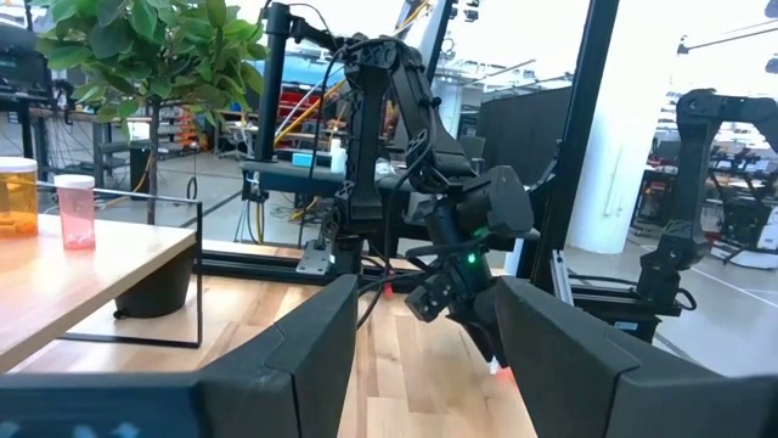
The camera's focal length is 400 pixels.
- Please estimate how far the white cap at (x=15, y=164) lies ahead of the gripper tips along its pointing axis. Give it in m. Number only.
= 0.241
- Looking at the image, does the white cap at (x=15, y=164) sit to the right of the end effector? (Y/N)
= N
